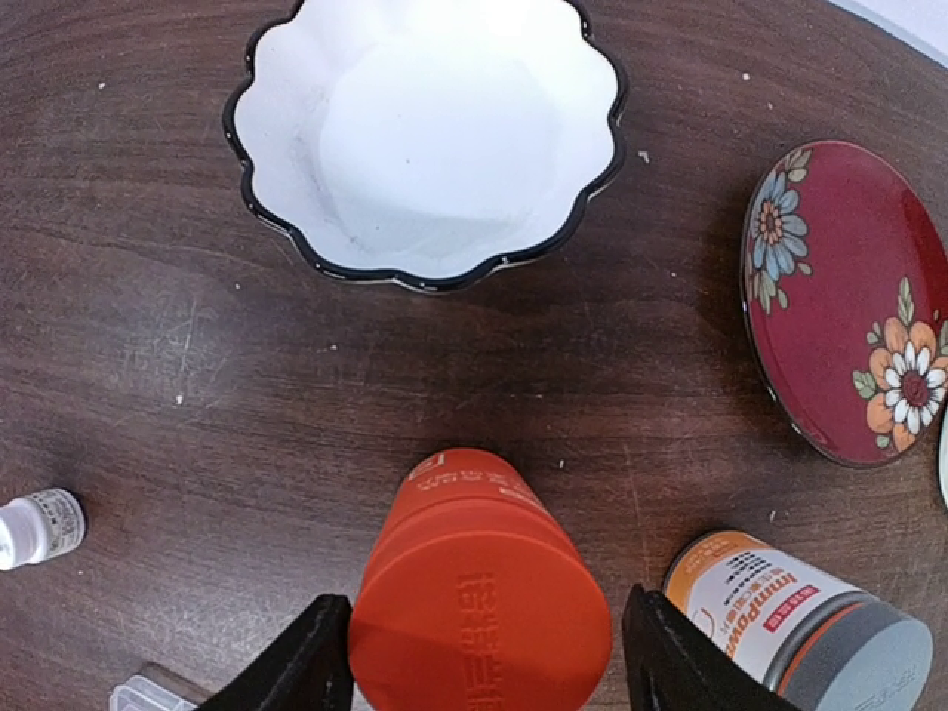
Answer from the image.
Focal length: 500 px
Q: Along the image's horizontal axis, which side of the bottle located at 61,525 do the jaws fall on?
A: right
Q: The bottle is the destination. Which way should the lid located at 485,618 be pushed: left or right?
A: left
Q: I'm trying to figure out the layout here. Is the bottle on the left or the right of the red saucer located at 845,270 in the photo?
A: left
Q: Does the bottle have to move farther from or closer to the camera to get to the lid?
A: closer
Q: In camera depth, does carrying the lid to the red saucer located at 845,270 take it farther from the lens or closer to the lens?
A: farther
